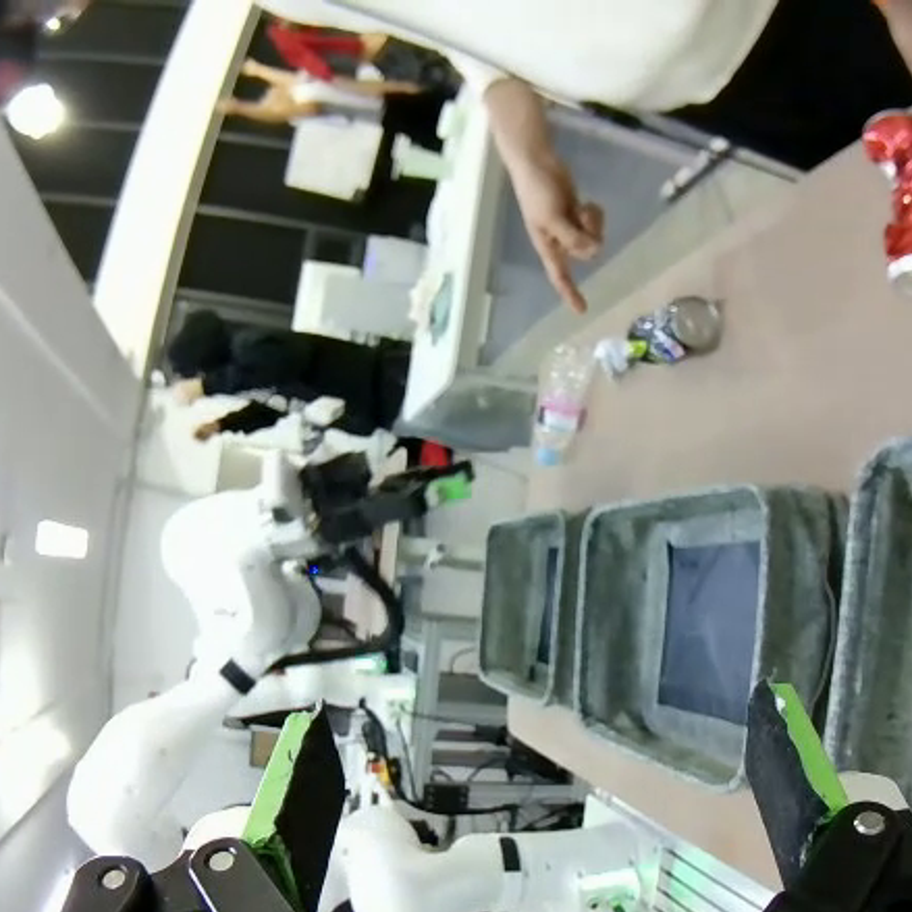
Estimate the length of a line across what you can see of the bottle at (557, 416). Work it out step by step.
Physical size ≈ 16.8 cm
Opposite edges: (549, 465), (571, 346)
Apparent size = √((571 - 549)² + (465 - 346)²) = 121 px
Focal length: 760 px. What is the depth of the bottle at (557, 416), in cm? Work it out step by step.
Depth = focal length × physical size / apparent size = 760 × 16.8 / 121 = 105.5 cm
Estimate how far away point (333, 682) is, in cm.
239.2
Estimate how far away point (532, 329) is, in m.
3.931
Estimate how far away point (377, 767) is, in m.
2.382
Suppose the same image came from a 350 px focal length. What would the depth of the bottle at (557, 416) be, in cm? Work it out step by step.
Depth = focal length × physical size / apparent size = 350 × 16.8 / 121 = 48.6 cm
